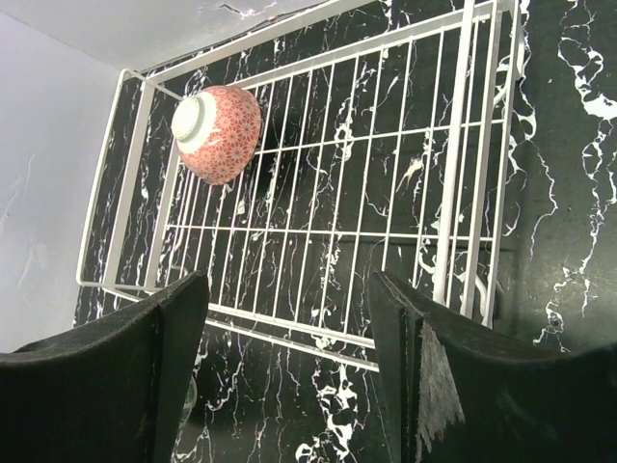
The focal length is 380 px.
(1) To drag the pink bowl at column 215, row 122 across to the dish rack at column 232, row 231, does it go up or down in the image?
(1) down (2) up
Solution: 1
(2) On which side of the dish rack at column 232, row 231 do the gripper's jaws appear in the photo, left or right?
(1) right (2) left
Solution: 1
(3) In the camera image, which side of the pink bowl at column 215, row 122 is the hand on: right or left?
(1) left (2) right
Solution: 2
